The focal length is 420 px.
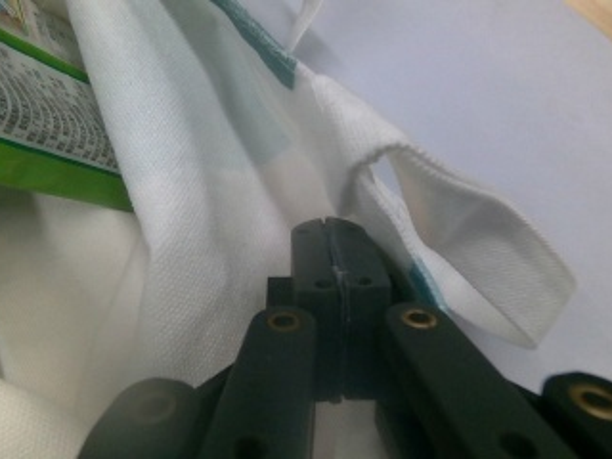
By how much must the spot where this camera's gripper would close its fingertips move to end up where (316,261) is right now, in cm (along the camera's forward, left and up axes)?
(-2.0, 0.2, -0.1)

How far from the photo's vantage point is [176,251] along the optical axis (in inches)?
4.15

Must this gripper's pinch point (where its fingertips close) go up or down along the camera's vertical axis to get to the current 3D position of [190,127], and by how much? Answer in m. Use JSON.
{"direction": "up", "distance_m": 0.037}

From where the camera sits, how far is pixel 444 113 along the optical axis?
0.217 m

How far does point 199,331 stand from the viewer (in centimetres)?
10.8

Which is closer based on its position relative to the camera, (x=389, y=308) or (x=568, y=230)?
(x=389, y=308)

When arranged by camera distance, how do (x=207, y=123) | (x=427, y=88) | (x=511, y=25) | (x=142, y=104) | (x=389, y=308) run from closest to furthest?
1. (x=389, y=308)
2. (x=142, y=104)
3. (x=207, y=123)
4. (x=427, y=88)
5. (x=511, y=25)

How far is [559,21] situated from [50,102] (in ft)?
0.908

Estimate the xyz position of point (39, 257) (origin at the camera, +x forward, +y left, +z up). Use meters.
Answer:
(0.161, 0.107, -0.011)

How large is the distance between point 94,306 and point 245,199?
0.233 ft

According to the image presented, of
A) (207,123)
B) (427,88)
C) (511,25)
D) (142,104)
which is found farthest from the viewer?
(511,25)

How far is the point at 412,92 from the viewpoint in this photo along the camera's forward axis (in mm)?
222

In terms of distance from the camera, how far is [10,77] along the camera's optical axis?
122 mm

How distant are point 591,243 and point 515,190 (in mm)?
39

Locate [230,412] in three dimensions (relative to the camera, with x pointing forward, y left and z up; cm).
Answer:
(5.2, 1.0, -2.3)

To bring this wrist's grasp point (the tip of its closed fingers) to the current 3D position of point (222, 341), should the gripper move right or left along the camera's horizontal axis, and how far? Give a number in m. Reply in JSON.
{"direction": "left", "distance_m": 0.027}

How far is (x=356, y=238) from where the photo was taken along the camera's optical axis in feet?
0.346

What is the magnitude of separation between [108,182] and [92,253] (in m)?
0.030

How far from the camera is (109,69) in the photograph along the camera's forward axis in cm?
11.5

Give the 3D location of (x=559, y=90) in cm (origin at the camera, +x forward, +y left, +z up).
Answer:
(22.8, -13.6, 7.5)

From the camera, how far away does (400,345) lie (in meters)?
0.067

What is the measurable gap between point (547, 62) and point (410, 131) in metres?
0.098

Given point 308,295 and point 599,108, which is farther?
point 599,108

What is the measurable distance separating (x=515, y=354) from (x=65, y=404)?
170mm

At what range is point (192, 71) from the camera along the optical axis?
13.6 cm

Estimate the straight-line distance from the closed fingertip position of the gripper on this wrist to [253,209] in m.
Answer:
0.050
